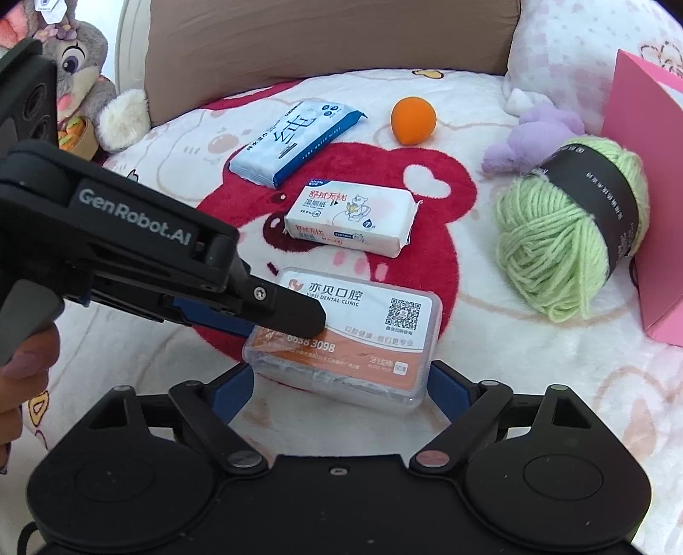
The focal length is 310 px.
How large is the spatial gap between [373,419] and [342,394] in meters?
0.03

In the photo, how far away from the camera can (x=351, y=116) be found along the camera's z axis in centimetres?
27.2

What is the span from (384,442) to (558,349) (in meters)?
0.10

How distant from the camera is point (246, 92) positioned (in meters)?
0.41

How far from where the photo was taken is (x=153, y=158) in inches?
14.52

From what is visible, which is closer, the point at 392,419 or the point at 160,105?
the point at 392,419

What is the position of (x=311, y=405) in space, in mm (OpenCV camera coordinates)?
(-13, 55, 153)

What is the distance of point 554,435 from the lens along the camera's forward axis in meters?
0.05

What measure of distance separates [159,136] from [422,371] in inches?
20.56

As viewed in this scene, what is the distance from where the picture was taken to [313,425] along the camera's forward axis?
0.15 meters

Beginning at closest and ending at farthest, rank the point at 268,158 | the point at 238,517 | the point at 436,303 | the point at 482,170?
the point at 238,517 → the point at 436,303 → the point at 482,170 → the point at 268,158

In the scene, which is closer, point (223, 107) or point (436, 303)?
point (436, 303)

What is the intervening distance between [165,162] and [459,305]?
392mm

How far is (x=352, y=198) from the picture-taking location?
0.20 m

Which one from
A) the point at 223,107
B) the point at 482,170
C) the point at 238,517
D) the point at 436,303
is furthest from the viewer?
the point at 223,107

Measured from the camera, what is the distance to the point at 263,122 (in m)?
0.33

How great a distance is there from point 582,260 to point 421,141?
7.04 inches

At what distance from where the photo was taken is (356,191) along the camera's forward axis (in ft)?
0.67

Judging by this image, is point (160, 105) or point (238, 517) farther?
point (160, 105)

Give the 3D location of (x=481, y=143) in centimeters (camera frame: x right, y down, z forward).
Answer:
(12.5, -13.3, 23.4)

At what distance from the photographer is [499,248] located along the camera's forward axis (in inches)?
6.19

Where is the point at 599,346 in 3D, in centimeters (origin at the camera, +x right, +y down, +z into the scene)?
(14.6, 2.8, 13.2)

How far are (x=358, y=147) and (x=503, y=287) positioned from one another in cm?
17.5
